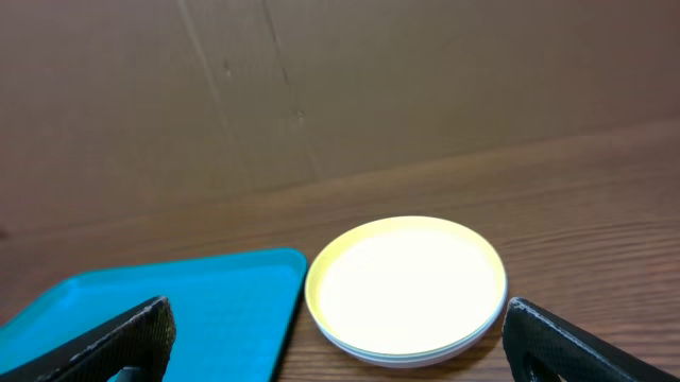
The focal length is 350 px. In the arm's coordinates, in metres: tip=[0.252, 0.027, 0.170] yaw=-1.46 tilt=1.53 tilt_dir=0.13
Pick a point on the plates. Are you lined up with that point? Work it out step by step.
Plates: at (405, 285)
Going straight down, the gripper lands: below the image
Offset right in the image: about 0.021 m
Offset up in the image: about 0.191 m
Image right, in the arm's axes = (cos(yaw), sin(yaw)) = (cos(-1.46), sin(-1.46)) = (0.111, -0.994)
Image up, in the arm's axes = (-sin(yaw), cos(yaw)) = (0.994, 0.111)
Move = offset right * image right + offset up * image up = 0.021 * (0.111, -0.994) + 0.191 * (0.994, 0.111) = (0.192, 0.000) m
Target = tip + move = (0.252, 0.027) + (0.192, 0.000) = (0.444, 0.027) m
Distance to move = sqrt(0.192^2 + 0.000^2) = 0.192 m
Lined up (within 0.02 m)? 0.192 >= 0.02, so no
